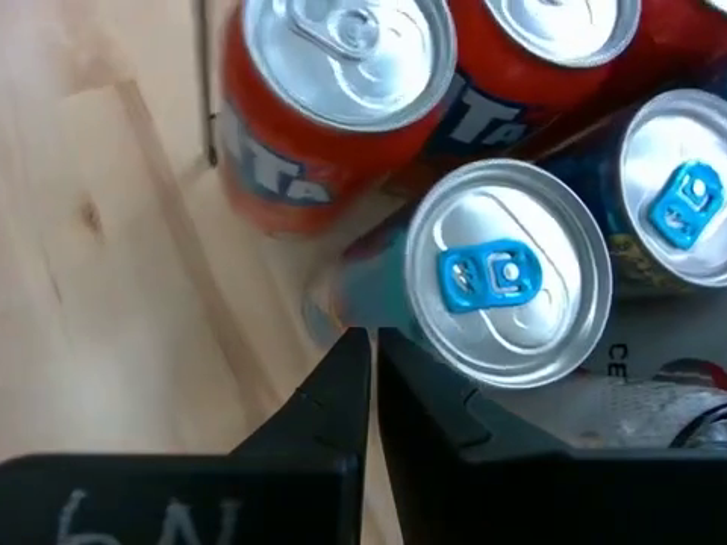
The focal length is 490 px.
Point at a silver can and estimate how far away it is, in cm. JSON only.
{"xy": [671, 168], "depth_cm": 12.5}
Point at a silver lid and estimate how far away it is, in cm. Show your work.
Location: (355, 59)
Edges: (256, 65), (455, 65)
Span in the image = 455 - 256 = 199 px
True span: about 5.1 cm
Depth = focal length * true span / span in the image = 490 * 5.1 / 199 = 12.6 cm
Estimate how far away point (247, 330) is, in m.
0.269
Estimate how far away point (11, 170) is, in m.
0.254
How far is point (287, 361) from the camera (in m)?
0.272
